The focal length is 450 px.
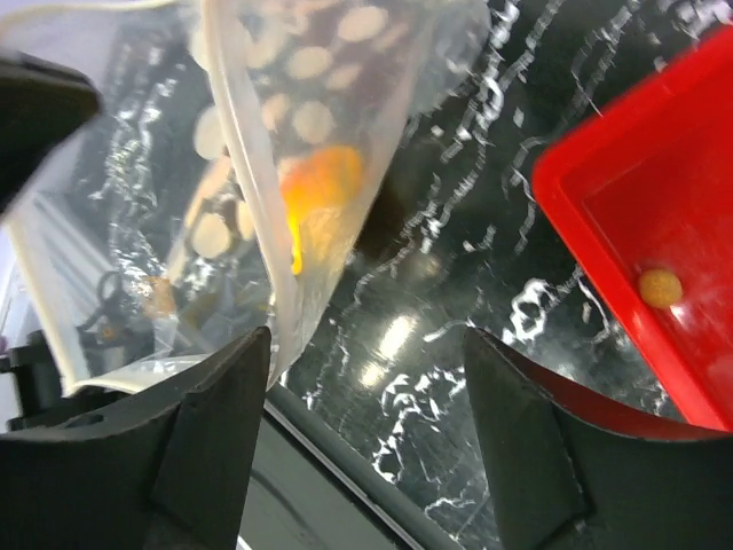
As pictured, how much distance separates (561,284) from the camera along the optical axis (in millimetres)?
302

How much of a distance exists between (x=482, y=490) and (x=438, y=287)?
0.155 metres

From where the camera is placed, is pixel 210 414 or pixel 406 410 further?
pixel 406 410

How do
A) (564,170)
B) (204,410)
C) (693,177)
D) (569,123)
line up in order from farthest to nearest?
(569,123) > (693,177) > (564,170) > (204,410)

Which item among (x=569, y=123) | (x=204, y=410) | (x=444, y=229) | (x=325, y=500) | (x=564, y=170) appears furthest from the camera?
(x=325, y=500)

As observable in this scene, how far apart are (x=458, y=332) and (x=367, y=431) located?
0.118m

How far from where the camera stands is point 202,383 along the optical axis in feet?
0.313

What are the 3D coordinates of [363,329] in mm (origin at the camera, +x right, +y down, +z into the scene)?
(-6, 41, 372)

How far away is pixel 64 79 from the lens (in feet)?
0.534

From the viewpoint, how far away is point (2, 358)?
1.126 feet

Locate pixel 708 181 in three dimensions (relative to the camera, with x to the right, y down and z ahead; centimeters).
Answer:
(19.8, -5.8, 26.0)

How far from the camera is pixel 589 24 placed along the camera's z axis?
28.9 cm

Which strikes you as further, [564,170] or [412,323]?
[412,323]

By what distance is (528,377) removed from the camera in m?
0.097

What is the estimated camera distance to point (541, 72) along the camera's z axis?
0.993ft

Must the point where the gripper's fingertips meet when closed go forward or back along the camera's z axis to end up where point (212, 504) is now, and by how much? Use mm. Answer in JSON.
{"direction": "back", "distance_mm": 56}

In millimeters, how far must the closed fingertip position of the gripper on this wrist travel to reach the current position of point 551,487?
81

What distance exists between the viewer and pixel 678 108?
222 mm

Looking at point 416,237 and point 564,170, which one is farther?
point 416,237

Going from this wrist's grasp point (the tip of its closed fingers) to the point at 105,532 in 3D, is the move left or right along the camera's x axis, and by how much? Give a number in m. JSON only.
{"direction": "left", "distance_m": 0.035}

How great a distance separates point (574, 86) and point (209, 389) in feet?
0.990

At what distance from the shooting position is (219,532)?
98 millimetres

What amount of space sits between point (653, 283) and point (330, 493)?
0.303 metres

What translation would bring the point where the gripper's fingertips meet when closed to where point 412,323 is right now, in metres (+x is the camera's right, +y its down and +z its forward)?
(0.034, 0.015, 0.203)

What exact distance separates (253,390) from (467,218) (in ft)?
0.789

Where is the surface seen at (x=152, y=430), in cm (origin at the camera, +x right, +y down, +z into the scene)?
(-3.4, 2.4, 7.0)

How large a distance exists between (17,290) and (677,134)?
2.502 feet
